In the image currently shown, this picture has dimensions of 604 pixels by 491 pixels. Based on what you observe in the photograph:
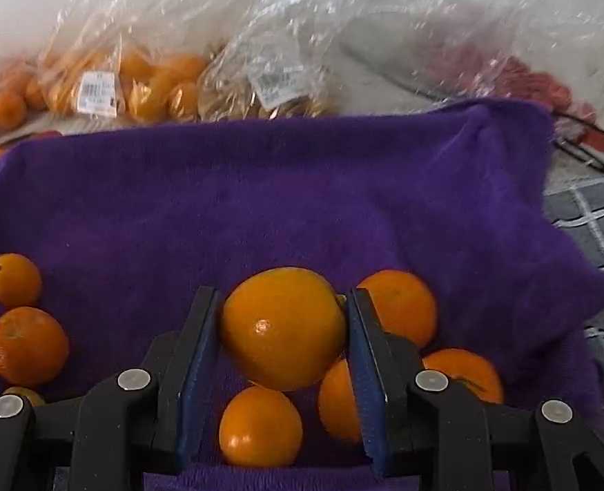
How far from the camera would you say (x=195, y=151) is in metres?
0.260

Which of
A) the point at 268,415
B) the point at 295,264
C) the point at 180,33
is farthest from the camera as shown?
the point at 180,33

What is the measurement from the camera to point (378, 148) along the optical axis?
0.257 meters

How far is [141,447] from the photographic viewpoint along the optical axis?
66 millimetres

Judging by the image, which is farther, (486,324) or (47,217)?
(47,217)

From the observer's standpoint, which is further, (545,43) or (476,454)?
(545,43)

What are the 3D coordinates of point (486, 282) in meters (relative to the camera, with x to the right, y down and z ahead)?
(0.095, 0.021, 0.206)

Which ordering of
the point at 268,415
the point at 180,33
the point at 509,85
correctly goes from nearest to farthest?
the point at 268,415
the point at 509,85
the point at 180,33

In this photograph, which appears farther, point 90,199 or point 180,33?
point 180,33

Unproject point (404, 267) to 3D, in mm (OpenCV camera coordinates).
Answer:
(51, 12, 211)

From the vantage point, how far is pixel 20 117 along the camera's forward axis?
1.100 feet

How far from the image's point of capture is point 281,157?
26.2 centimetres

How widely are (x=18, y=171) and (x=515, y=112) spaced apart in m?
0.339

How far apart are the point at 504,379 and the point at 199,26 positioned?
32.5cm

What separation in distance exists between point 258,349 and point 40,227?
21.4 centimetres

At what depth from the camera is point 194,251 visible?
23.2 centimetres

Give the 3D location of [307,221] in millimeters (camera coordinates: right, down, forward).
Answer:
(3, -14, 241)

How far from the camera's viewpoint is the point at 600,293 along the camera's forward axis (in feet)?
0.495

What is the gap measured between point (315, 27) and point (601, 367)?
10.39 inches

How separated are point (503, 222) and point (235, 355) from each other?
0.163m

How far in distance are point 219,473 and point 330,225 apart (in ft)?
0.483

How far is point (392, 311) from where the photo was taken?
0.173m

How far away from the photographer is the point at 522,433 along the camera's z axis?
7.0 cm
